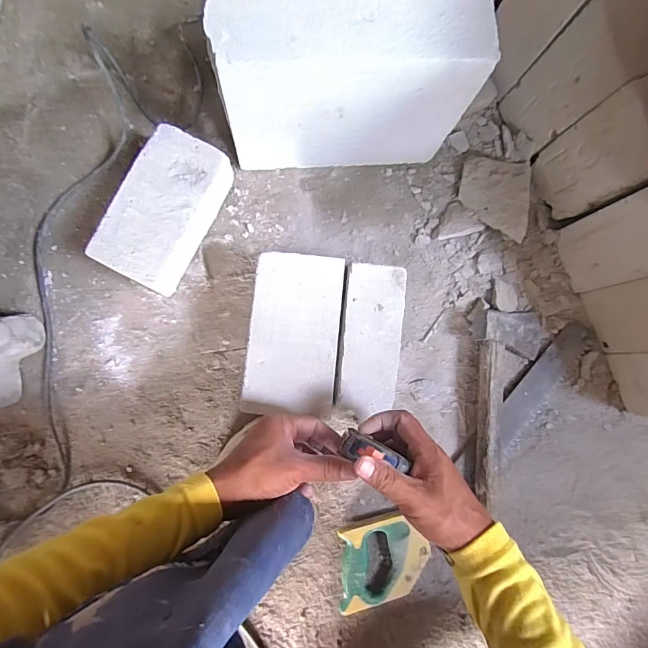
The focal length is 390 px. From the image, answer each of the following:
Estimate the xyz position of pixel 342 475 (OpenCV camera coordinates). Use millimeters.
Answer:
(17, 147, 376)

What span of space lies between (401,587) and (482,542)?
28.1 cm

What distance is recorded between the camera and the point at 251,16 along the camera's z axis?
0.401 m

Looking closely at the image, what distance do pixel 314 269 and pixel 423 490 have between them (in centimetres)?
27.2

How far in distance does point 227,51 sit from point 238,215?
219mm

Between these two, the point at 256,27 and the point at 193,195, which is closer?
the point at 256,27

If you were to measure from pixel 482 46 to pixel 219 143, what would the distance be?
1.208ft

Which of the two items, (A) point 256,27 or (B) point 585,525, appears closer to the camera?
(A) point 256,27

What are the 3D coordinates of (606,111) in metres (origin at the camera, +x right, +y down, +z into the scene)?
(0.329, -0.247, 0.480)

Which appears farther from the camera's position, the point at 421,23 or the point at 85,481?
the point at 85,481

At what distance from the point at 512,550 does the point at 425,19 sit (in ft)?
1.691

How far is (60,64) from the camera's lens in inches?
22.57

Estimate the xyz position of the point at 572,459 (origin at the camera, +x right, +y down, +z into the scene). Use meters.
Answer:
(0.376, 0.207, 0.598)

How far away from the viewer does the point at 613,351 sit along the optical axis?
1.943 ft

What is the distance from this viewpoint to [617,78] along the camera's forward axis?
1.507ft

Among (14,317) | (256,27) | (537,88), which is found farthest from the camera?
(537,88)

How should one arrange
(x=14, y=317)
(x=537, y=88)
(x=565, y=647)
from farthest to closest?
1. (x=537, y=88)
2. (x=14, y=317)
3. (x=565, y=647)

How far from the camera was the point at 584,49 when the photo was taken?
0.479 metres

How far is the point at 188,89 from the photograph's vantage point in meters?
0.593

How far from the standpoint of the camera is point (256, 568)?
0.240m

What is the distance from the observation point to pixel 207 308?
0.564m

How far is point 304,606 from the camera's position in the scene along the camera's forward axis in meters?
0.547

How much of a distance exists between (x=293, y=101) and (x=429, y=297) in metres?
0.322
